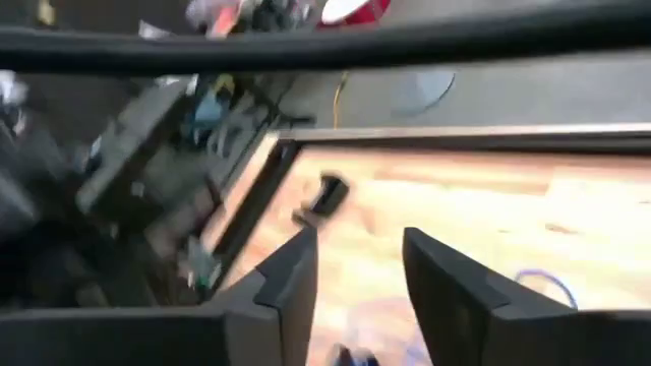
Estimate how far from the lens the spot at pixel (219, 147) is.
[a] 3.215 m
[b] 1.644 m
[a]
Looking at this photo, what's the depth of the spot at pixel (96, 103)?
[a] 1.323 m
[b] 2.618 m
[b]
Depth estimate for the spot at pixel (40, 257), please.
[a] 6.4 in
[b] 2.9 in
[a]
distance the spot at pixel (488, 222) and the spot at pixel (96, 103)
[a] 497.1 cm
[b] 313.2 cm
[b]
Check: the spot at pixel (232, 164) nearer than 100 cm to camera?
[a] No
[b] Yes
[a]
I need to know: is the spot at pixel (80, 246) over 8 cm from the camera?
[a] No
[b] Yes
[b]
